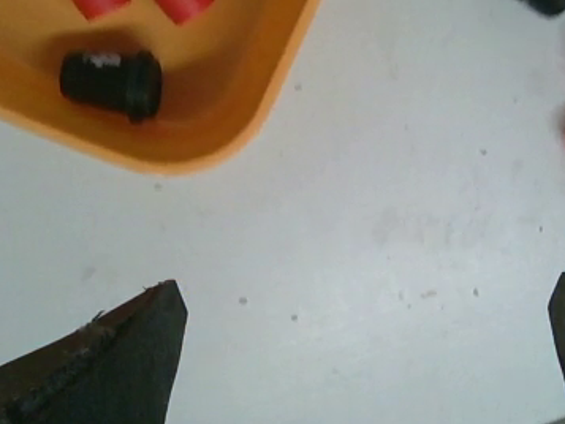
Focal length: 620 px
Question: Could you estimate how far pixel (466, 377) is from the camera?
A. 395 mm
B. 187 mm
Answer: A

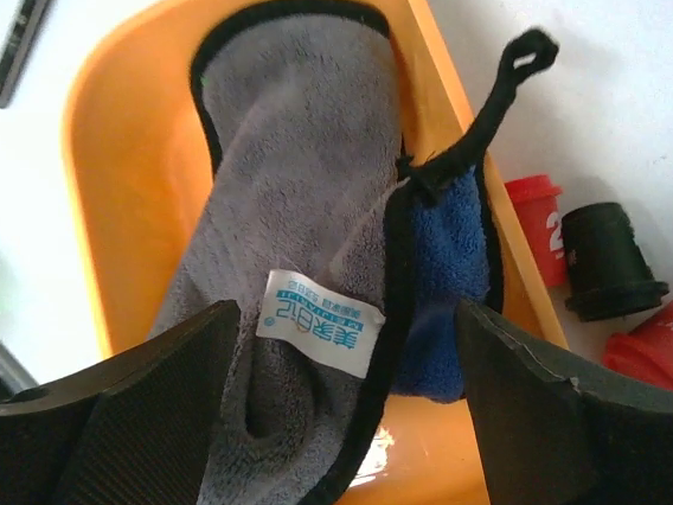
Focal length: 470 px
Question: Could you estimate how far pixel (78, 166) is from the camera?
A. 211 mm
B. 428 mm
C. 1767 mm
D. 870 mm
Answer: A

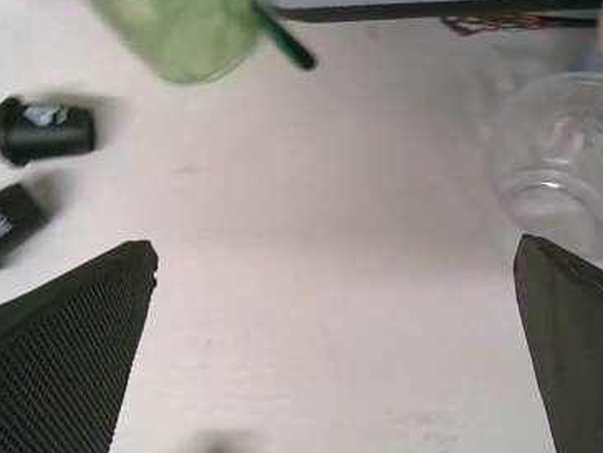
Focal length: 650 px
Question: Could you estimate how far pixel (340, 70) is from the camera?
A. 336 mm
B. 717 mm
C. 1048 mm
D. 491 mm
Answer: A

